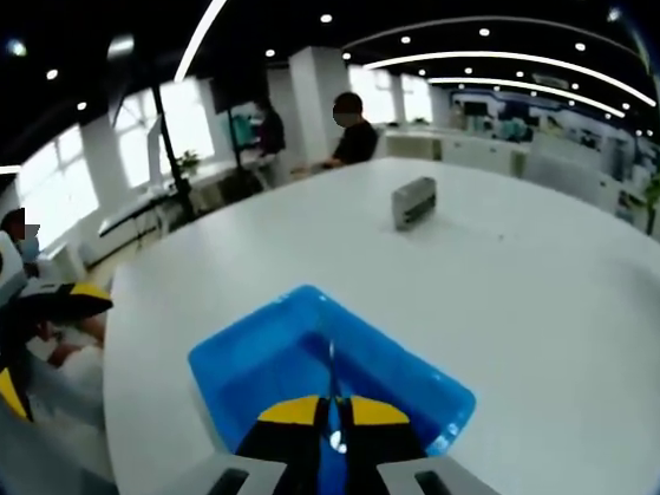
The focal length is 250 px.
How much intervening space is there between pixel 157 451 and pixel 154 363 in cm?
11.5

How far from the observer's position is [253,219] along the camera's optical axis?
0.568m

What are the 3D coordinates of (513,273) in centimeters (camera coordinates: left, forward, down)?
(-24.4, 26.8, 2.8)

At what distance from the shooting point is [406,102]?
16.754ft

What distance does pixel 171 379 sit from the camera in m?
0.192

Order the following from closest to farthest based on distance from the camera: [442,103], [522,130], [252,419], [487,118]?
[252,419] → [522,130] → [487,118] → [442,103]

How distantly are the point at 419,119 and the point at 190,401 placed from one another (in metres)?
5.657

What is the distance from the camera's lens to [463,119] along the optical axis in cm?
410.6

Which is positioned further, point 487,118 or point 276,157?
point 487,118

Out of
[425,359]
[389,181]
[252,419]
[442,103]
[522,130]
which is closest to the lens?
[252,419]

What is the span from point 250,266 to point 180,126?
13.350 ft

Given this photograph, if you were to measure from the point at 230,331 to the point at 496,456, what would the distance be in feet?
0.738

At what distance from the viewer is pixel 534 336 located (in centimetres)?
17.7

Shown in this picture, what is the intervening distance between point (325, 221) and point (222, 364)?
13.82 inches

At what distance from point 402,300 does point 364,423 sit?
20.1cm

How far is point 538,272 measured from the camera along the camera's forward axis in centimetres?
25.8

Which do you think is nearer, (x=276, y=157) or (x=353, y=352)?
(x=353, y=352)

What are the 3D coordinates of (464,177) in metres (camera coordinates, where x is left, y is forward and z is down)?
(-0.428, 0.701, -0.234)

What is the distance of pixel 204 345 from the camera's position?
166 mm

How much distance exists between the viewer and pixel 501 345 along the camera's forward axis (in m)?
0.181

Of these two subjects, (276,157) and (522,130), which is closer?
(276,157)

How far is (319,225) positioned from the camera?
1.560 feet

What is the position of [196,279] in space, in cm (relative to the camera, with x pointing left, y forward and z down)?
(21.7, 36.4, 4.7)
